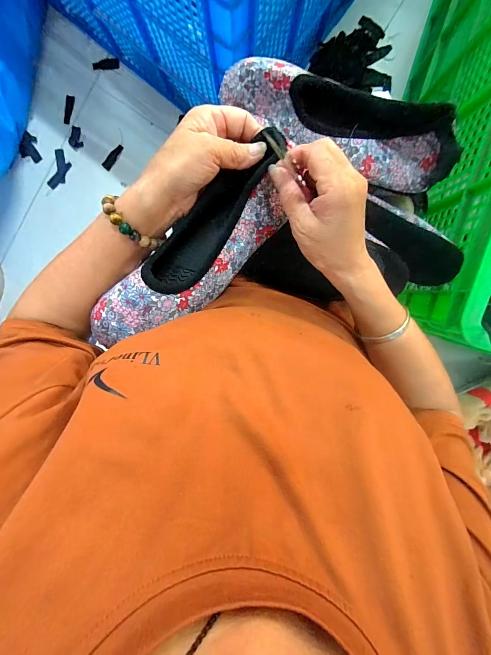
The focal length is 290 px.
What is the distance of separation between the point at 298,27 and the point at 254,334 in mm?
765

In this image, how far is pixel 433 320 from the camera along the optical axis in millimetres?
443

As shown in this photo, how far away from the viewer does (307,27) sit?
0.674 meters

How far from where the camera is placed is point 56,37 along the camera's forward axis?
2.552 feet

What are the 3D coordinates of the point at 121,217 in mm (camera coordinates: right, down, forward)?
(-105, -93, 249)

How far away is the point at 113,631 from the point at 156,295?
20.9 centimetres

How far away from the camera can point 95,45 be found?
31.22 inches

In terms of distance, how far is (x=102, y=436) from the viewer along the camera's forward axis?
0.166 m

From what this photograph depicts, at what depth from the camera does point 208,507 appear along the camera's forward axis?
0.523 ft

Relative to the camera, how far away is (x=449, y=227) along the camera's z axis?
1.527 ft

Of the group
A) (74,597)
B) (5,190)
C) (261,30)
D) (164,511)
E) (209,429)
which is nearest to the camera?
(74,597)

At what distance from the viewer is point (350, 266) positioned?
0.833 ft

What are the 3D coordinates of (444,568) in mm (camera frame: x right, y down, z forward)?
(119, 144, 175)

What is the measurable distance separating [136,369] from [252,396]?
8.2 centimetres

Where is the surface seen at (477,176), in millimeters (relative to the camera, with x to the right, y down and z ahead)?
(338, -220, 427)

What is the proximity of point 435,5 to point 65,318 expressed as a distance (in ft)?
4.013

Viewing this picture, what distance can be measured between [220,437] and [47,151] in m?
1.005

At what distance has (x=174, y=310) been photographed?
27.6 centimetres

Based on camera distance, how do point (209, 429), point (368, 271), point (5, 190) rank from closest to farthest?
point (209, 429), point (368, 271), point (5, 190)

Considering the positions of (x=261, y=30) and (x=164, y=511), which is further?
(x=261, y=30)

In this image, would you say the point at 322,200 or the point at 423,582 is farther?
the point at 322,200

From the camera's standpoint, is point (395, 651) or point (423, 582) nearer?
point (395, 651)

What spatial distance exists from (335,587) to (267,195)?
0.285 metres
